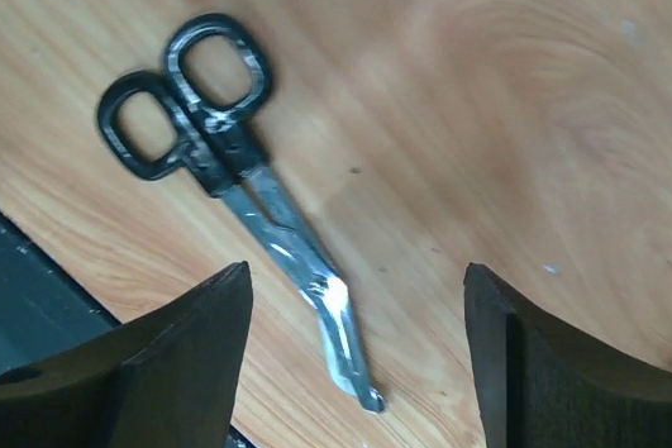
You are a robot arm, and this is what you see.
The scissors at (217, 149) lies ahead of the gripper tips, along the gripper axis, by 0.046 m.
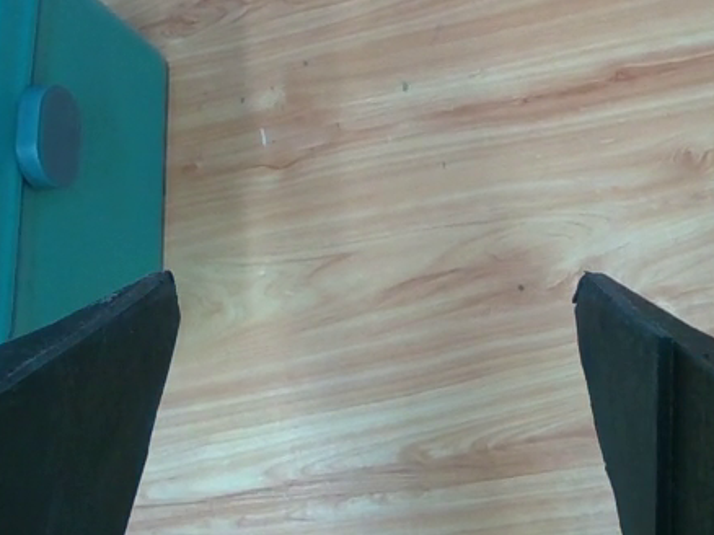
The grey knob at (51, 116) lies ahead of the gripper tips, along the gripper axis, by 0.147 m.
